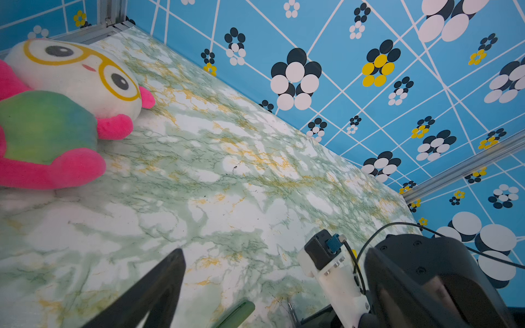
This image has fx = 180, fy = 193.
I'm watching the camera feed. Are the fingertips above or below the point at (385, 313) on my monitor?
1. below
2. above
2
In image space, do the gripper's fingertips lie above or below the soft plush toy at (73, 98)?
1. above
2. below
2
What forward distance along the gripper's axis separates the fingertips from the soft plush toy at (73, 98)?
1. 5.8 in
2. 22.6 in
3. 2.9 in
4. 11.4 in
1
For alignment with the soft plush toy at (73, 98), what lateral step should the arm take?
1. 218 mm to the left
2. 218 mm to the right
1
